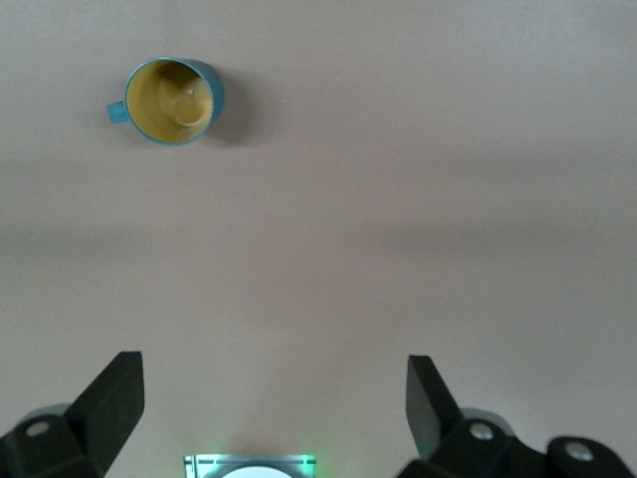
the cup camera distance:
50.4 centimeters
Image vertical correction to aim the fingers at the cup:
up
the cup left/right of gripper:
left
